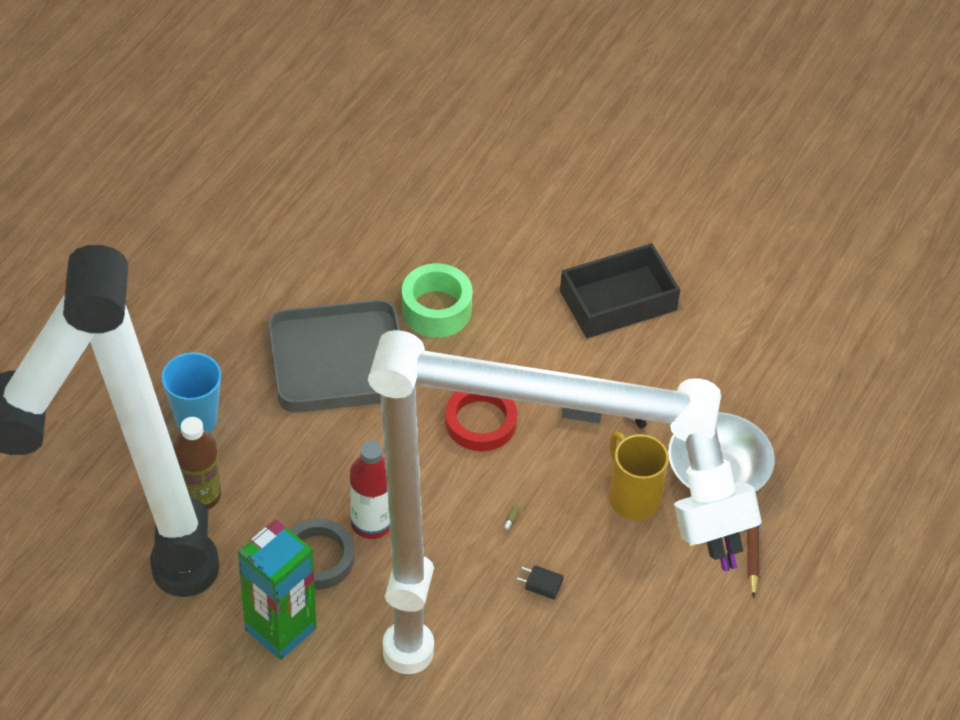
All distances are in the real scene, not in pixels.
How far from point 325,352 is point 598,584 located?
0.569m

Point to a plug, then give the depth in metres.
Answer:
(542,581), 3.136 metres

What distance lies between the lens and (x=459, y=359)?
8.474 ft

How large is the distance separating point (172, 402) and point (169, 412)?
9.5cm

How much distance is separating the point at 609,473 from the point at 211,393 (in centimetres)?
59.2

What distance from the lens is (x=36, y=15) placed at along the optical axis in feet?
12.518

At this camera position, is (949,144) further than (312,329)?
Yes

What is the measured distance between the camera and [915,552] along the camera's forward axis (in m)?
3.210

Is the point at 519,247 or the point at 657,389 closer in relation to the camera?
the point at 657,389

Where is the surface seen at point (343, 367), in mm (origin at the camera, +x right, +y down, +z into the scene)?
(-206, 11, 3374)

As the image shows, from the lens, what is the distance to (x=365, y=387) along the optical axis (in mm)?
3353

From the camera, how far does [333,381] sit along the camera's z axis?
132.19 inches

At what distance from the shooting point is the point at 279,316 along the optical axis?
3413 millimetres

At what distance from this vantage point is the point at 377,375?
2542 mm

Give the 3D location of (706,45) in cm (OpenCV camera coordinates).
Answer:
(38.8, -53.9, 382.7)

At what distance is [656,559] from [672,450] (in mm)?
174

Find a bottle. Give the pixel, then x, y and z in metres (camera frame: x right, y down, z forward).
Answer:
(198, 462), at (-0.393, 0.143, 3.118)

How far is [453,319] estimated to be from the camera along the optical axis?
3.394m

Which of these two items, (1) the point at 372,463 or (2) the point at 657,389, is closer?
(2) the point at 657,389
